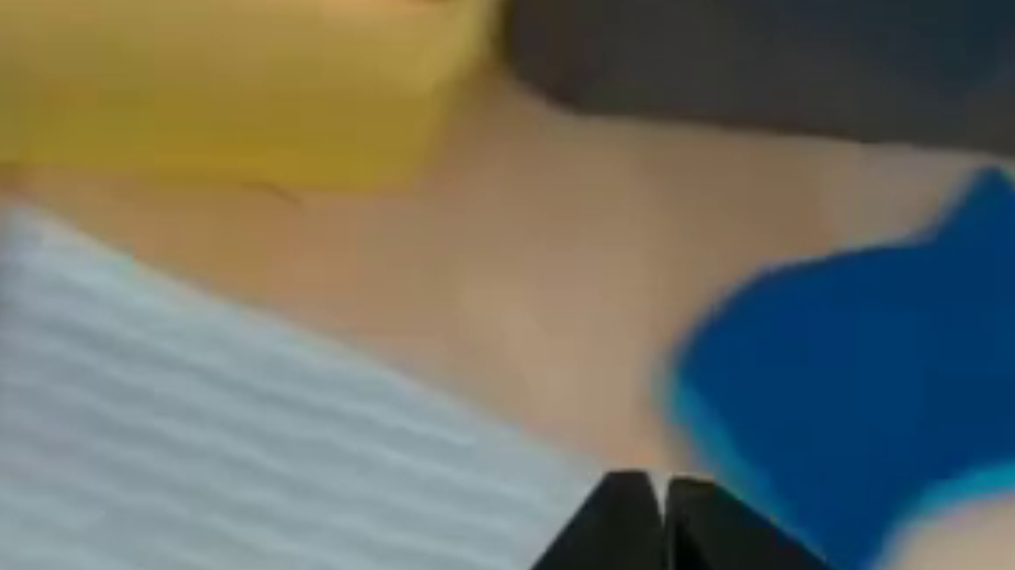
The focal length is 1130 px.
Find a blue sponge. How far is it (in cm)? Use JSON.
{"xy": [915, 372], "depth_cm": 24.5}
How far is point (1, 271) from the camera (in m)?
0.230
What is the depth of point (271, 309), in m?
0.240
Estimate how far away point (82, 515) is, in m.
0.212
